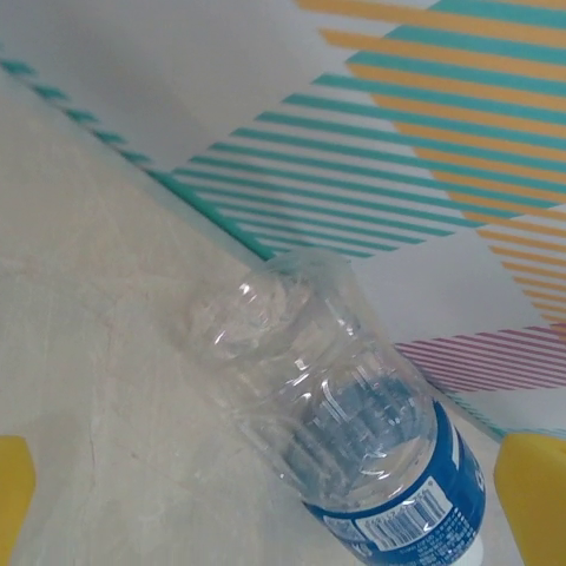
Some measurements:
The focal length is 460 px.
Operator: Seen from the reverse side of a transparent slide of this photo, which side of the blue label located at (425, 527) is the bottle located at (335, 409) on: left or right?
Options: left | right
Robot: right
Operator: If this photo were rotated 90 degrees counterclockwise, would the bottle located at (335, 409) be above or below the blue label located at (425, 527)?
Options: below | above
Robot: below
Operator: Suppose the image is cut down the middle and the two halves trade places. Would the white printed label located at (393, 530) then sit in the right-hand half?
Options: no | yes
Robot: no
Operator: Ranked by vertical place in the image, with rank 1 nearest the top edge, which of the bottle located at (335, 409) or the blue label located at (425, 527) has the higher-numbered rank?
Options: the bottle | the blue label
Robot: the blue label
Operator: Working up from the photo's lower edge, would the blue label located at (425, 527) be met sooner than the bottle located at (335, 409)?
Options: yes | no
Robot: yes
